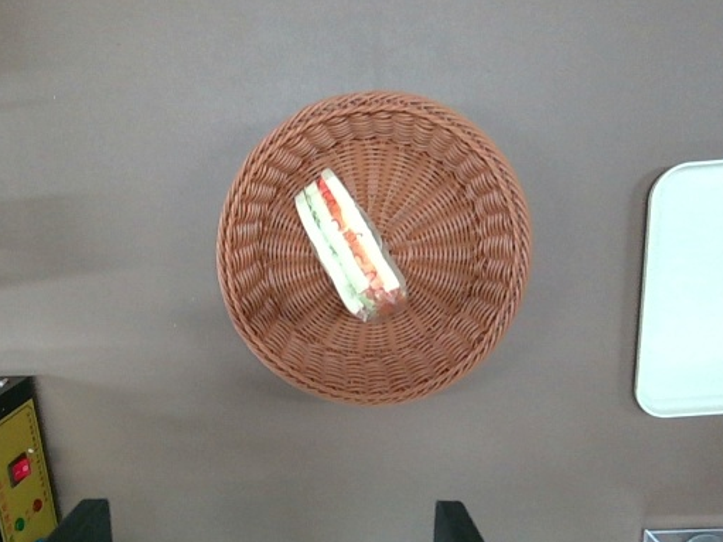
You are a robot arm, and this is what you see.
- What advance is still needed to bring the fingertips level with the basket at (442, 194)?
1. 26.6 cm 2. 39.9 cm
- 2
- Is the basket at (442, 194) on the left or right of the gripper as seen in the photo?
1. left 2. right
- 2
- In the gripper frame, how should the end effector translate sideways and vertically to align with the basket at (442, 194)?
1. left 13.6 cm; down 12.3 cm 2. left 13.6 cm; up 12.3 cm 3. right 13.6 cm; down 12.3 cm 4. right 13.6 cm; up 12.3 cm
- 4
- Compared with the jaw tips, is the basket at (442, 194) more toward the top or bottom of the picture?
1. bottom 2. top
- 2
